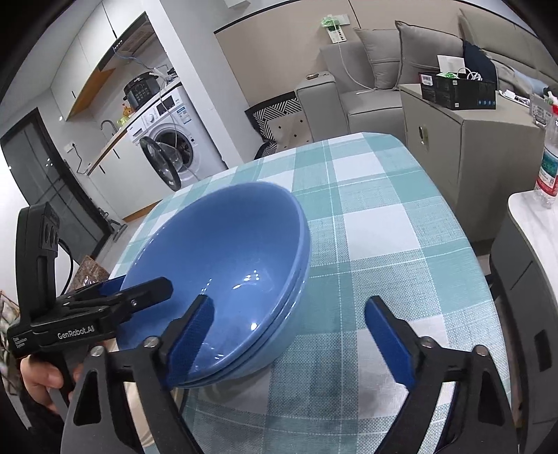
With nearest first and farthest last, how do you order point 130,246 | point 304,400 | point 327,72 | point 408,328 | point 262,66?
point 408,328
point 304,400
point 130,246
point 327,72
point 262,66

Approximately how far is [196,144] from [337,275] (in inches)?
54.89

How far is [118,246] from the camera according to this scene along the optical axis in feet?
5.894

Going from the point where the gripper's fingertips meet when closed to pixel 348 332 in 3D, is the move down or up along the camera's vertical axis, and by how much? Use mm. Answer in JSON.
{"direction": "down", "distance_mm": 39}

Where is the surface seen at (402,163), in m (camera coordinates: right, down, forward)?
(0.179, -0.123, 0.287)

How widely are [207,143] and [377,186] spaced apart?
129.5 centimetres

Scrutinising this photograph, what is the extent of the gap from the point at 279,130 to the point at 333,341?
180.3 cm

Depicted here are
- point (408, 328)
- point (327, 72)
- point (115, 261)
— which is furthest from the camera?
point (115, 261)

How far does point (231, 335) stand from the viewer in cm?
17.4

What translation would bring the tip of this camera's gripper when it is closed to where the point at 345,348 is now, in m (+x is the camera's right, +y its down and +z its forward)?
(0.045, 0.050, 0.026)

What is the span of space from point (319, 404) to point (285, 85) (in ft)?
5.916

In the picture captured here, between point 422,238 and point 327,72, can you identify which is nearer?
point 422,238

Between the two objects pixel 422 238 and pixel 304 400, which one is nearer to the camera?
pixel 304 400

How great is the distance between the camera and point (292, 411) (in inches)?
5.15

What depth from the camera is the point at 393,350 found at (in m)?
0.073

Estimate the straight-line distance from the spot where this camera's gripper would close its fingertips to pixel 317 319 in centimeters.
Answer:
6.7

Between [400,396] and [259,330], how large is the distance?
12.6 cm

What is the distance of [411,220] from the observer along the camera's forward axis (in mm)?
215

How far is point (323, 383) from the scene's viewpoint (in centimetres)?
14.0

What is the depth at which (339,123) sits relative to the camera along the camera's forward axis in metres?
0.855

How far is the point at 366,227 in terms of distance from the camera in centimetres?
23.2

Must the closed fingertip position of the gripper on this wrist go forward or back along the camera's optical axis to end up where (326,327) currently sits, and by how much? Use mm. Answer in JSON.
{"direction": "forward", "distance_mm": 44}

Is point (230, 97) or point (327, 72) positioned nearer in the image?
point (327, 72)

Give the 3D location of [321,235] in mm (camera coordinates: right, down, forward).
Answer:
(37, -7, 248)

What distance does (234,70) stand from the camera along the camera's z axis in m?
1.258

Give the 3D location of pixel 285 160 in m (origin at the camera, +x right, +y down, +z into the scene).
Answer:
(-0.008, -0.170, 0.425)

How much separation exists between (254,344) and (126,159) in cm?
213.4
